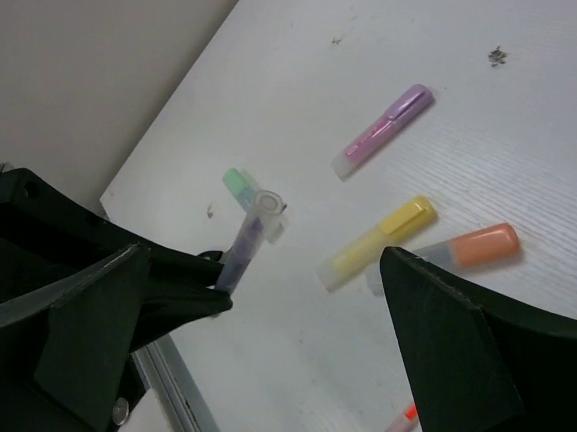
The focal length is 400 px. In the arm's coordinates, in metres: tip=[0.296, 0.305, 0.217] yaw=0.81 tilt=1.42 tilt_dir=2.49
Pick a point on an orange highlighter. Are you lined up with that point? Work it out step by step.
Orange highlighter: pixel (493, 243)
Spot straight below the gripper: (430, 340)
Error right in the picture ~ 0.062 m
Error up in the picture ~ 0.057 m
Picture right, in the arm's axes = (cos(yaw), sin(yaw)) = (cos(0.81), sin(0.81)) = (0.689, 0.724)
Picture up, in the arm's axes = (-sin(yaw), cos(yaw)) = (-0.724, 0.689)
Move = error right * picture right + error up * picture up = 0.062 * (0.689, 0.724) + 0.057 * (-0.724, 0.689) = (0.001, 0.084) m
Goal = tip + move = (0.296, 0.305) + (0.001, 0.084) = (0.297, 0.389) m
Distance to move = sqrt(0.001**2 + 0.084**2) = 0.084 m
Lined up (within 0.02 m)? 0.084 >= 0.02, so no
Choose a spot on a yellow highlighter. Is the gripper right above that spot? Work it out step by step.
Yellow highlighter: pixel (418, 213)
Spot straight below the gripper: (430, 340)
Error right in the picture ~ 0.014 m (measured in the arm's xy plane; from this camera angle, the point appears left of the landing spot)
Error up in the picture ~ 0.097 m
Picture right, in the arm's axes = (cos(yaw), sin(yaw)) = (cos(0.81), sin(0.81)) = (0.689, 0.724)
Picture up, in the arm's axes = (-sin(yaw), cos(yaw)) = (-0.724, 0.689)
Move = error right * picture right + error up * picture up = 0.014 * (0.689, 0.724) + 0.097 * (-0.724, 0.689) = (-0.061, 0.077) m
Goal = tip + move = (0.296, 0.305) + (-0.061, 0.077) = (0.235, 0.382) m
Distance to move = sqrt((-0.061)**2 + 0.077**2) = 0.098 m
Lined up (within 0.02 m)? 0.098 >= 0.02, so no
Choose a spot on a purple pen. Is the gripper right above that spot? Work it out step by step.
Purple pen: pixel (416, 100)
Spot straight below the gripper: (430, 340)
Error right in the picture ~ 0.035 m (measured in the arm's xy plane; from this camera angle, the point appears left of the landing spot)
Error up in the picture ~ 0.211 m
Picture right, in the arm's axes = (cos(yaw), sin(yaw)) = (cos(0.81), sin(0.81)) = (0.689, 0.724)
Picture up, in the arm's axes = (-sin(yaw), cos(yaw)) = (-0.724, 0.689)
Move = error right * picture right + error up * picture up = 0.035 * (0.689, 0.724) + 0.211 * (-0.724, 0.689) = (-0.129, 0.171) m
Goal = tip + move = (0.296, 0.305) + (-0.129, 0.171) = (0.167, 0.476) m
Distance to move = sqrt((-0.129)**2 + 0.171**2) = 0.214 m
Lined up (within 0.02 m)? 0.214 >= 0.02, so no
